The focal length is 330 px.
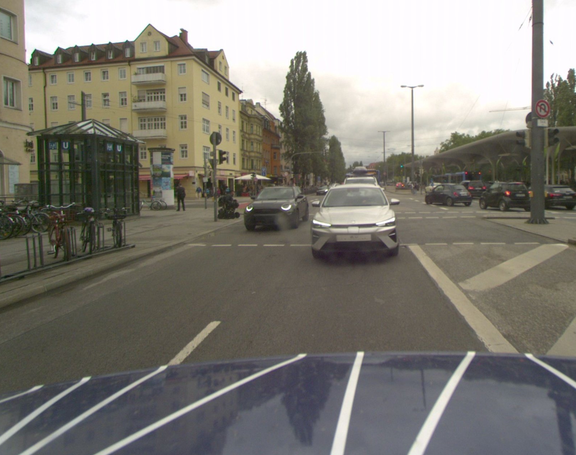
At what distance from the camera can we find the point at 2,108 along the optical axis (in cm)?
2162

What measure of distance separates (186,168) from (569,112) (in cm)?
7614

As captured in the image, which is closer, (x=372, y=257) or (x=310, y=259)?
(x=372, y=257)

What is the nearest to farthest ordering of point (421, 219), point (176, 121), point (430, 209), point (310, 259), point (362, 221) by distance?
point (362, 221) → point (310, 259) → point (421, 219) → point (430, 209) → point (176, 121)

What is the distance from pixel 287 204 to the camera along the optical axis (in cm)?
1171

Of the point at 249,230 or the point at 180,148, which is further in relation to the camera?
the point at 180,148

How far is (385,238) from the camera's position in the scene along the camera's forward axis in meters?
6.07

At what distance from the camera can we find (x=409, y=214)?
612 inches

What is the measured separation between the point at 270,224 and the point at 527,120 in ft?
30.3

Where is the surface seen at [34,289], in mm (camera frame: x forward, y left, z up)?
(6451, 3887, -913)

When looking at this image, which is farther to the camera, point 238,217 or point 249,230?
point 238,217

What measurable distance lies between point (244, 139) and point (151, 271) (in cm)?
5582

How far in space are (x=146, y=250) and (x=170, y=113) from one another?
128ft

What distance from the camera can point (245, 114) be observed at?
60031mm

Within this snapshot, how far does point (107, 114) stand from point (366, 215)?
50441mm

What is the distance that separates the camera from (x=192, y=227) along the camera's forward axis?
47.4ft

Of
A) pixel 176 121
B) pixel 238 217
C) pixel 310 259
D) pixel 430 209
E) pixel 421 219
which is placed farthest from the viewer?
pixel 176 121

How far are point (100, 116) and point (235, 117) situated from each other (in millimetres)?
17783

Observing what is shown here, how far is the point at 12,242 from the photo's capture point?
39.0 feet

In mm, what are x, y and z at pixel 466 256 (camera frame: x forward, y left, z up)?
(6486, -3819, -655)

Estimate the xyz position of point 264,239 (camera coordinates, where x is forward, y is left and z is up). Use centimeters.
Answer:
(1066, 61, -34)

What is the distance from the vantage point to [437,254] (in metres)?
6.96

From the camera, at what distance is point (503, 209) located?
577 inches
